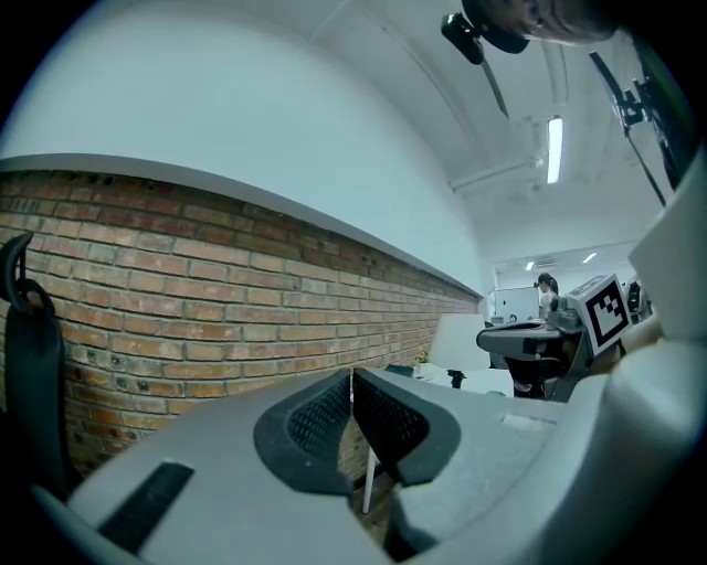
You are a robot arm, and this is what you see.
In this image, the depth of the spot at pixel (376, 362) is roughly 82 cm.
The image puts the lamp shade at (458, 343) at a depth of 45 cm.
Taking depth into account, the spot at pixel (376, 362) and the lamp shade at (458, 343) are 48 cm apart.
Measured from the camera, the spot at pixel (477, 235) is 288 cm away.
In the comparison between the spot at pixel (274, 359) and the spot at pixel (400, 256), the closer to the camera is the spot at pixel (274, 359).
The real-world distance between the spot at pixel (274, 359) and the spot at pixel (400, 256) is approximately 80 cm.
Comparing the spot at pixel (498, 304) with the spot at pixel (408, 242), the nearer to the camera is the spot at pixel (408, 242).
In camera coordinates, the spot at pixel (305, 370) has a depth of 58 cm.
